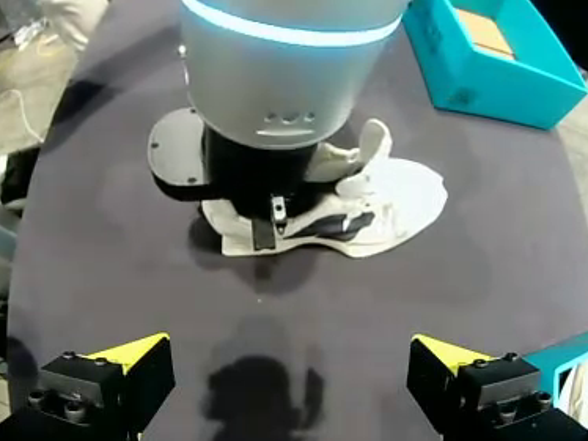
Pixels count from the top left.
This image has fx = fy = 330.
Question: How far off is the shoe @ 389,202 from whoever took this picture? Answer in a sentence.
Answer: It's 34.9 cm away.

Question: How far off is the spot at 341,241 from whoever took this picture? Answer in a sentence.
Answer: It's 37.8 cm away.

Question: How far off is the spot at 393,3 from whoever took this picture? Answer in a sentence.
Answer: It's 9.2 cm away.

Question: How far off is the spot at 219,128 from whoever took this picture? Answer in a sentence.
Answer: It's 15.7 cm away.

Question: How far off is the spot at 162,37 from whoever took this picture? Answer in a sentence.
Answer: It's 50.7 cm away.

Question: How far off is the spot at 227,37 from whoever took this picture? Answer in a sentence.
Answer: It's 10.3 cm away.

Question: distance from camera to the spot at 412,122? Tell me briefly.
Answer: 47.9 cm.

